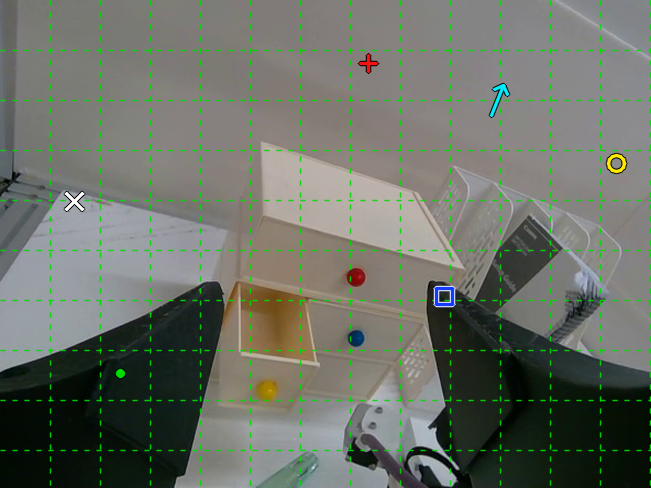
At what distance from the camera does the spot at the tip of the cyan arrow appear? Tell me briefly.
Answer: I'd say 71.6 centimetres.
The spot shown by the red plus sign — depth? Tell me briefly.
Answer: 66.7 centimetres.
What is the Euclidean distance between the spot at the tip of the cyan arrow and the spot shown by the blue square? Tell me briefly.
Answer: Around 70.9 centimetres.
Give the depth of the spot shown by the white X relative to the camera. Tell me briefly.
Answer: It's about 67.3 centimetres away.
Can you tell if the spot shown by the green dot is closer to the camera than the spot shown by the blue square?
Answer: Yep
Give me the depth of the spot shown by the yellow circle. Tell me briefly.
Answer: The camera is 84.0 centimetres from the spot shown by the yellow circle.
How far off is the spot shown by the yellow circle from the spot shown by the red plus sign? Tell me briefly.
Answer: approx 55.9 centimetres
